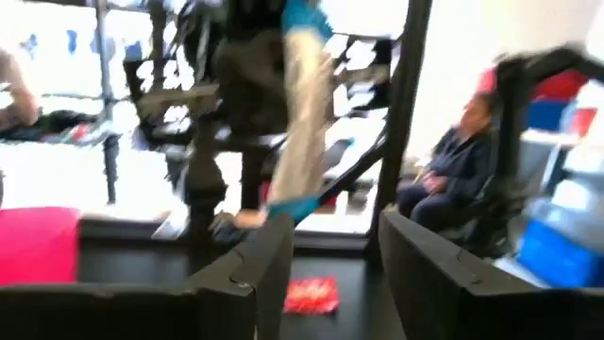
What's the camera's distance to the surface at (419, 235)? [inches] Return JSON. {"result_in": 3.2}
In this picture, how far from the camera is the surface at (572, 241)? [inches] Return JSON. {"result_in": 76.4}
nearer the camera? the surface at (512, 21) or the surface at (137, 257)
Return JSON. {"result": "surface at (137, 257)"}
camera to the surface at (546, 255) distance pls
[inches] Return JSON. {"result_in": 83.3}
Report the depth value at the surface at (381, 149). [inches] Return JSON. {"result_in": 22.4}
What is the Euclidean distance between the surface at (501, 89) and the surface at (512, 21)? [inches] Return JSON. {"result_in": 109.8}
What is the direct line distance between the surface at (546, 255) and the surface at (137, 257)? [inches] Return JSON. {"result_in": 101.4}
